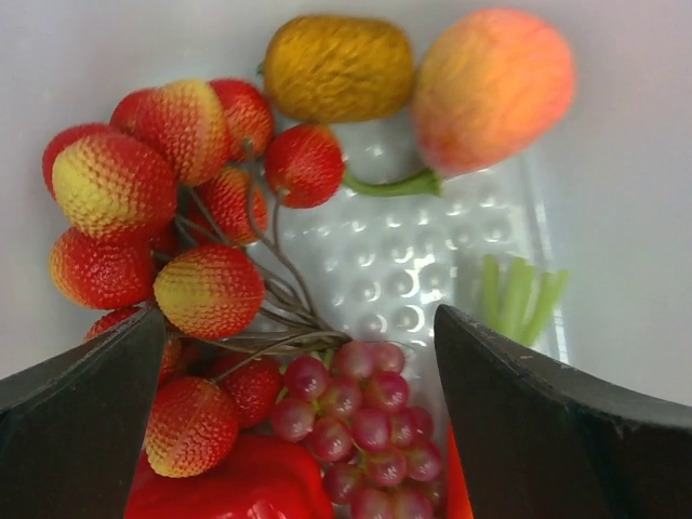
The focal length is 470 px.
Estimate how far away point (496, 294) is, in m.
0.23
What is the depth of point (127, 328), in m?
0.12
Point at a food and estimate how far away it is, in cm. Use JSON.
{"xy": [304, 161], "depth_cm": 19.7}
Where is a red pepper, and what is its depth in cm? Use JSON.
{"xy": [263, 486], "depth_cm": 17.4}
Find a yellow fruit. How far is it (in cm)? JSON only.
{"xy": [338, 58], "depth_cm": 18.1}
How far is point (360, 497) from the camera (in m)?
0.20
